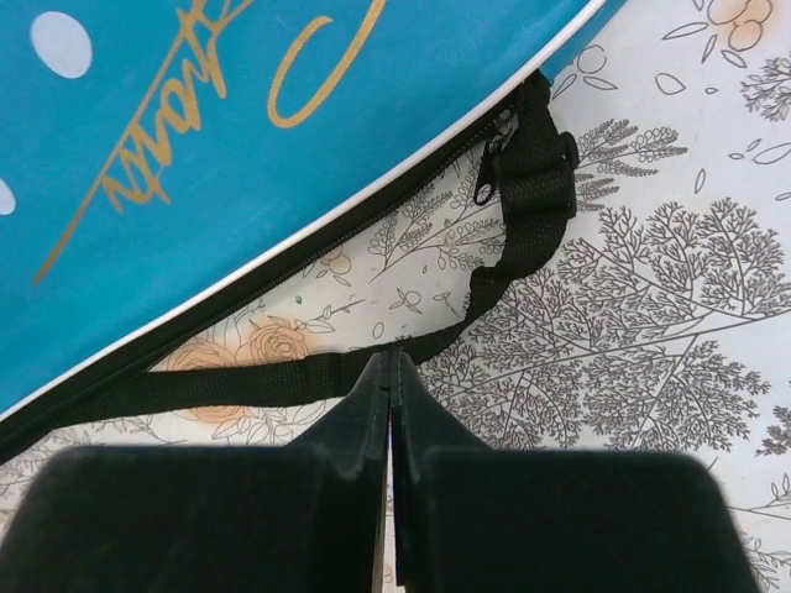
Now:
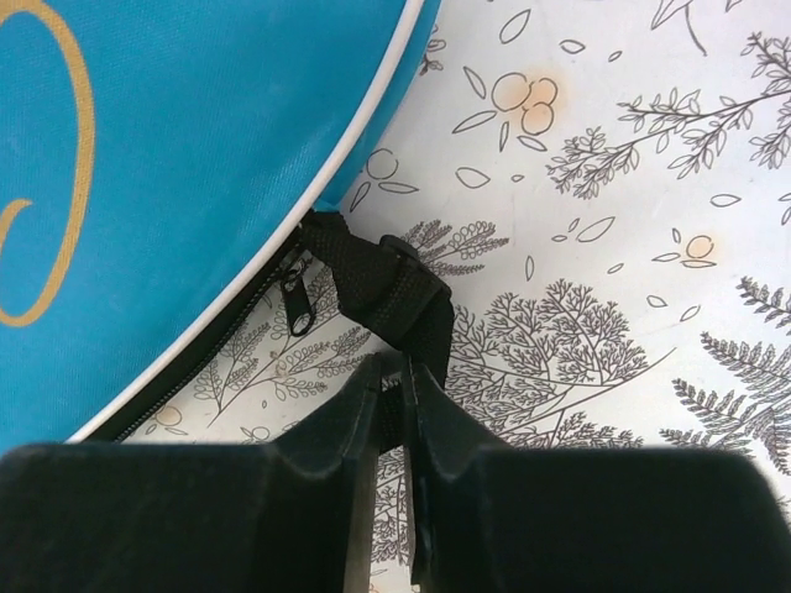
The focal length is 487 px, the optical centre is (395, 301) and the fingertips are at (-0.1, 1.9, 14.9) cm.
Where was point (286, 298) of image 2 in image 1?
[483, 160]
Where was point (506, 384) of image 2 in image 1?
[647, 296]
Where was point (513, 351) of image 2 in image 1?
[663, 262]
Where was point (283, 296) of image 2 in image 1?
[482, 158]
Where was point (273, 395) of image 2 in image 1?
[435, 263]
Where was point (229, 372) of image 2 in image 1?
[404, 232]
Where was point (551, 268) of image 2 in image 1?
[721, 185]
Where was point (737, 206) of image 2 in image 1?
out of view
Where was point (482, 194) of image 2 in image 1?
[674, 101]
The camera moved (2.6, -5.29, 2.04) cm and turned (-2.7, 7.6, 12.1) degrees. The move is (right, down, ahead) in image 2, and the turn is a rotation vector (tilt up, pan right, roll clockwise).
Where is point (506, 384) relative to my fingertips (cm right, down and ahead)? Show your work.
Same point in image 1: (647, 296)
Lens distortion: small
With the camera's turn undone = (647, 296) rotated by (2.7, -7.6, -12.1) degrees = (563, 231)
Shift in y = 231 - 384 = -153 px
Pixels from centre = 231 - 301 = -70 px
Depth = (focal length * move down - pixels from centre * move ahead) / shift = (487 * (-5.29) - (-70) * 2.04) / (-153) = (-2576.23 - (-142.8)) / (-153) = -2433.43 / (-153) = 15.9 cm
Right of the camera = (x - centre x) * depth / focal length = (506 - 395) * 15.9 / 487 = 3.6 cm
Down from the camera = (y - centre y) * depth / focal length = (384 - 301) * 15.9 / 487 = 2.7 cm
Offset = (right, down, depth) - fingertips = (3.6, 2.7, 15.9) - (-0.1, 1.9, 14.9) = (3.7, 0.8, 1.0) cm
Between the fingers? maybe
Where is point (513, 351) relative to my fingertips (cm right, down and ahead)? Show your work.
Same point in image 1: (663, 262)
Lens distortion: small
With the camera's turn undone = (663, 262) rotated by (2.7, -7.6, -12.1) degrees = (571, 196)
Shift in y = 196 - 351 = -155 px
Pixels from centre = 196 - 301 = -105 px
Depth = (focal length * move down - pixels from centre * move ahead) / shift = (487 * (-5.29) - (-105) * 2.04) / (-155) = (-2576.23 - (-214.2)) / (-155) = -2362.03 / (-155) = 15.2 cm
Right of the camera = (x - centre x) * depth / focal length = (513 - 395) * 15.2 / 487 = 3.7 cm
Down from the camera = (y - centre y) * depth / focal length = (351 - 301) * 15.2 / 487 = 1.6 cm
Offset = (right, down, depth) - fingertips = (3.7, 1.6, 15.2) - (-0.1, 1.9, 14.9) = (3.8, -0.3, 0.3) cm
Between the fingers? maybe
